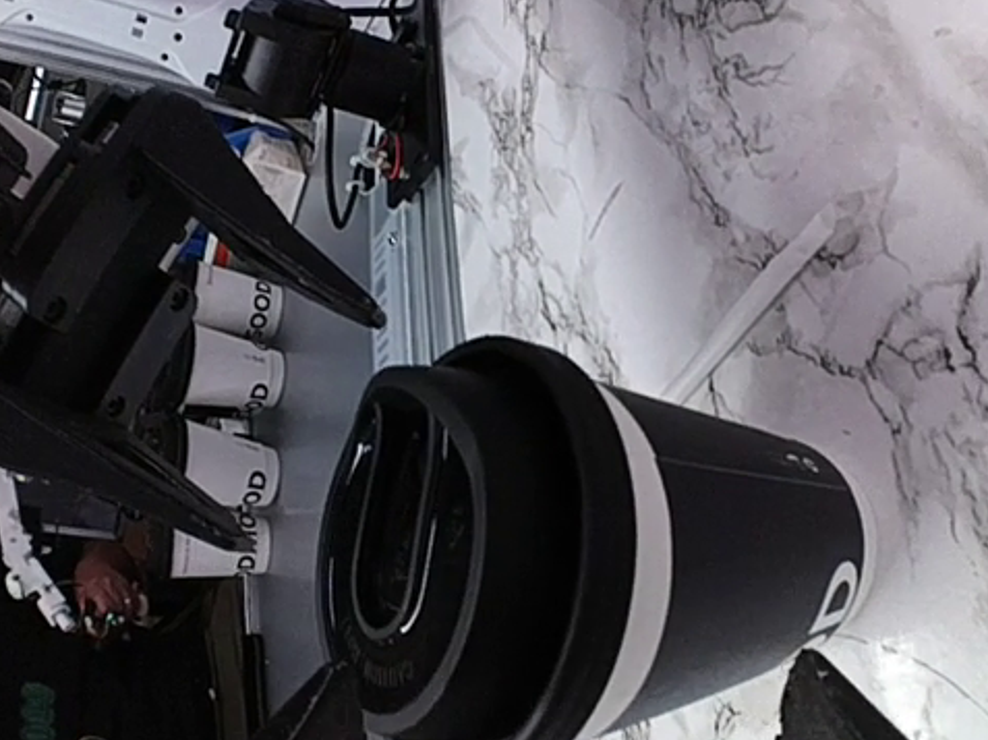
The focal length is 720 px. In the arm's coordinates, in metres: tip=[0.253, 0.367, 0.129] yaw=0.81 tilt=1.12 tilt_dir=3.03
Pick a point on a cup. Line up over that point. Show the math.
Cup: at (566, 556)
Where the gripper would land: (609, 696)
Offset right in the picture ≈ -0.006 m
Offset up in the picture ≈ 0.022 m
Picture right, in the arm's axes = (cos(yaw), sin(yaw)) = (cos(0.81), sin(0.81)) = (0.689, 0.724)
Picture up, in the arm's axes = (-sin(yaw), cos(yaw)) = (-0.724, 0.689)
Move = offset right × picture right + offset up × picture up = -0.006 × (0.689, 0.724) + 0.022 × (-0.724, 0.689) = (-0.020, 0.011) m
Goal = tip + move = (0.253, 0.367) + (-0.020, 0.011) = (0.233, 0.378) m
Distance to move = √((-0.020)² + 0.011²) = 0.023 m
Lined up before the move (within 0.02 m)? 0.023 ≥ 0.02, so no
